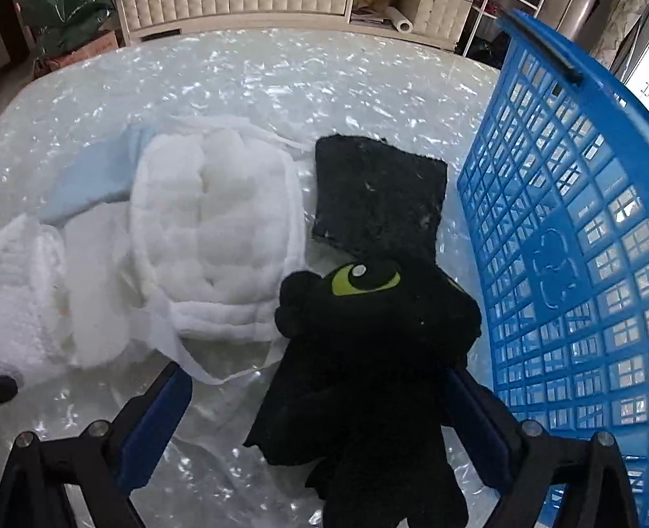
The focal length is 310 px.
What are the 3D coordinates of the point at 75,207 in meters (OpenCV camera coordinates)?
(-0.127, -0.031, 0.116)

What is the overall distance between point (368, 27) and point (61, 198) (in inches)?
56.20

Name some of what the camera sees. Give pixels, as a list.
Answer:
- black plush toy [362, 386]
- cream tufted cabinet [238, 0]
- blue basket [586, 262]

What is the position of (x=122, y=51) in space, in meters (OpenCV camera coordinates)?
(-0.204, -0.222, 0.204)

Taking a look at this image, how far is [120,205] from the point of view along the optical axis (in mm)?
119

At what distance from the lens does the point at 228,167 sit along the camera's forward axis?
127 millimetres

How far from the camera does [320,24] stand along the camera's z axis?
1039 mm

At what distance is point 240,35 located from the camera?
0.213 m

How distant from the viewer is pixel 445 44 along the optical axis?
1.107 metres

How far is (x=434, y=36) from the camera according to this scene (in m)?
1.076

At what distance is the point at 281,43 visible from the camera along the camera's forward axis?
0.206 meters

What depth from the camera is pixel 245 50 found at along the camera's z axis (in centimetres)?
19.7
